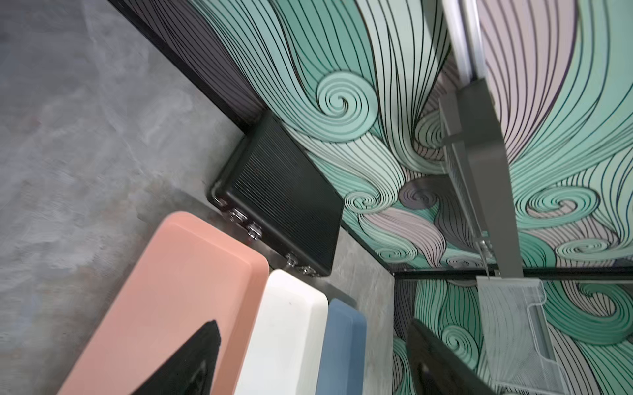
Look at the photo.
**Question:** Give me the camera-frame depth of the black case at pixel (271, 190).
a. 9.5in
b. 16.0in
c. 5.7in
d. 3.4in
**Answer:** b.

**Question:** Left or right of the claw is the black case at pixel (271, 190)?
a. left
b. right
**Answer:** a.

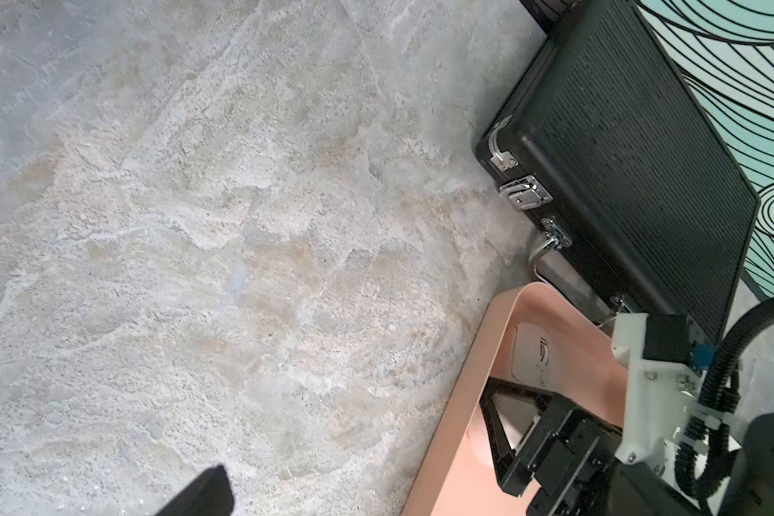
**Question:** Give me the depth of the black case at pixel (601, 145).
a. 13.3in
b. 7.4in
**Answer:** a.

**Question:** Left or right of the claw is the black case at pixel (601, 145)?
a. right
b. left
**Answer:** a.

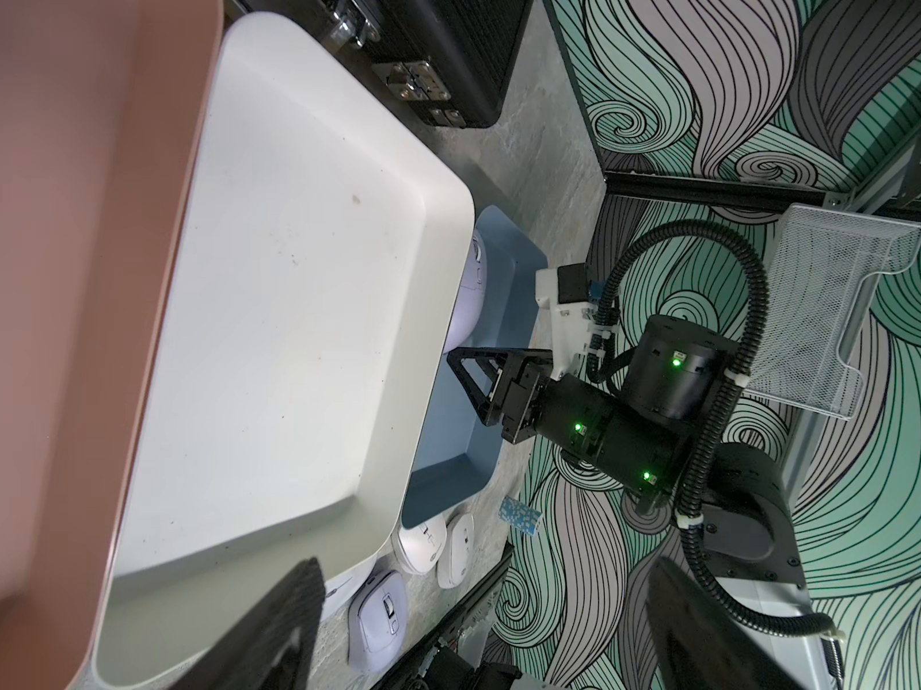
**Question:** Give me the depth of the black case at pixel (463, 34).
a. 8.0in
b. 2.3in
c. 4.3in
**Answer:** a.

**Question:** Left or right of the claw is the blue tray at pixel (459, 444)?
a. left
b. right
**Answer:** a.

